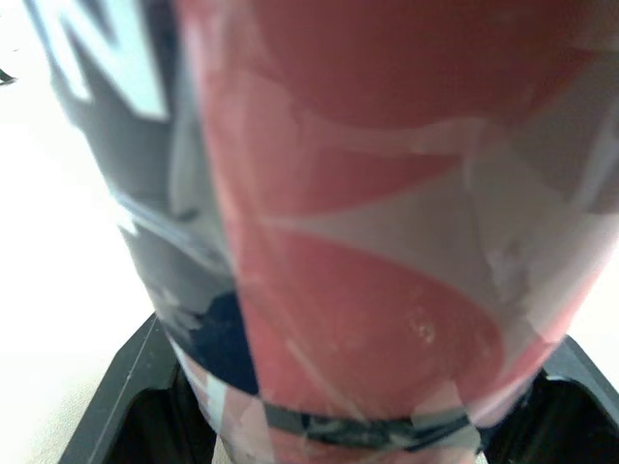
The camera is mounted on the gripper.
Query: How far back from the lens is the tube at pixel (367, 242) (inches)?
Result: 1.7 inches
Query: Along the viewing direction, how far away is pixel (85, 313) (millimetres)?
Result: 111 millimetres
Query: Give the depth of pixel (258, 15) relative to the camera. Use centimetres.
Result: 3.3 centimetres
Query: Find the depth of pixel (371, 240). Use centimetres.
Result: 4.4 centimetres
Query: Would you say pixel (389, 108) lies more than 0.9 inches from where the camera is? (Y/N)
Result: Y
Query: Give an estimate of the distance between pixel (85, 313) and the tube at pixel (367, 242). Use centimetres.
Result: 10.2 centimetres
